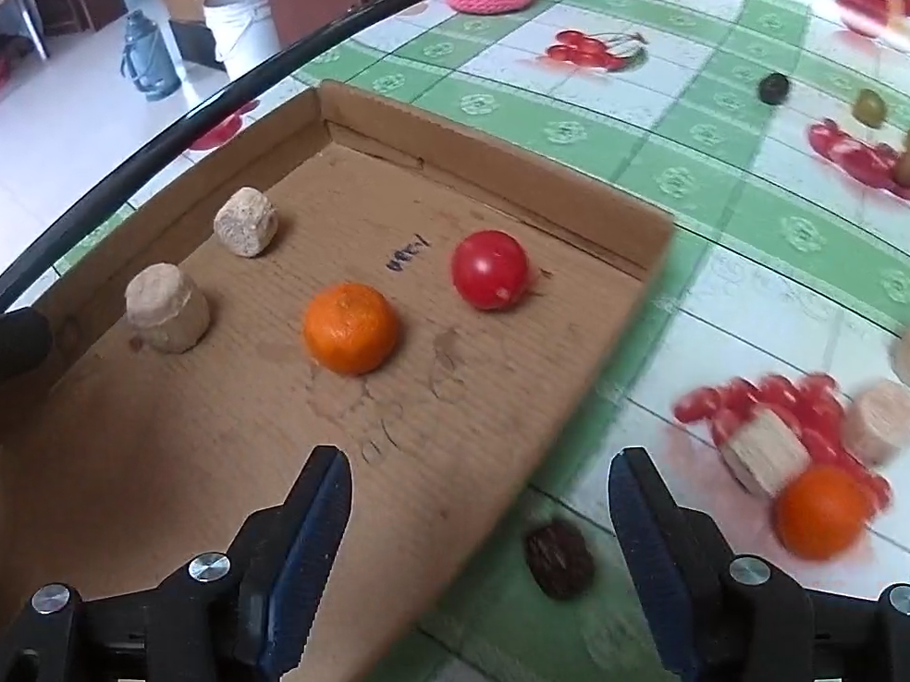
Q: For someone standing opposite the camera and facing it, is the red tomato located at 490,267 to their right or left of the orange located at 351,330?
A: left
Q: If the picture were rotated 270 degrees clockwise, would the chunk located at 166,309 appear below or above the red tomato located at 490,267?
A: below
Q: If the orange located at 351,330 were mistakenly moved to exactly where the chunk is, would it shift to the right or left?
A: left
